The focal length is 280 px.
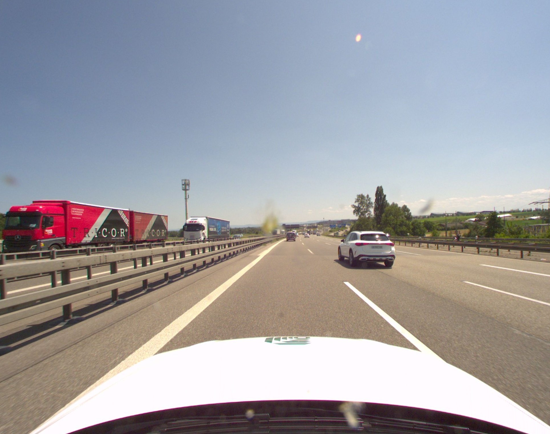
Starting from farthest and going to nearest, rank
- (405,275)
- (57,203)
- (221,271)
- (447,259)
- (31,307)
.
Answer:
(57,203) > (447,259) > (221,271) > (405,275) > (31,307)

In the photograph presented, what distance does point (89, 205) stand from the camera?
23.1 metres

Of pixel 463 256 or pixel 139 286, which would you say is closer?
pixel 139 286

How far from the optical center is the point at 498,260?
594 inches

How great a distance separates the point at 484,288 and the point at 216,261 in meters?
12.2

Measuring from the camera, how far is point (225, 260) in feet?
53.7

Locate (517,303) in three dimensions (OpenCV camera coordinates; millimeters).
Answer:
(5147, 1803, 5629)

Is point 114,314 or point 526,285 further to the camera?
point 526,285

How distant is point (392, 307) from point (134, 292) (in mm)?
6422

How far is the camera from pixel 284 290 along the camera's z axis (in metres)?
7.30

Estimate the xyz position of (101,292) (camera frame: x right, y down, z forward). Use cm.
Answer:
(-329, 144, 534)

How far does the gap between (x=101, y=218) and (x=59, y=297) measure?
76.3 ft

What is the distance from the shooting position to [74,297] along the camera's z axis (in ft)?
15.2

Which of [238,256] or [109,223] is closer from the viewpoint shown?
[238,256]

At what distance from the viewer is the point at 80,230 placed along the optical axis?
22112 millimetres

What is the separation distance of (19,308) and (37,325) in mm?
1319

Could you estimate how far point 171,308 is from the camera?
575 cm

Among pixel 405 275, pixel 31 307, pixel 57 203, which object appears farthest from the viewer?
pixel 57 203

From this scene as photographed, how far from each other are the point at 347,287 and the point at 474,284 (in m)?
3.86

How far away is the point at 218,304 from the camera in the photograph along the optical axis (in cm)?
594

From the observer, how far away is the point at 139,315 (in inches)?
207

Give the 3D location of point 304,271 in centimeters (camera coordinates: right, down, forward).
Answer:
(119, 214, 1093)

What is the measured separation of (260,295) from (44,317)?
4242mm
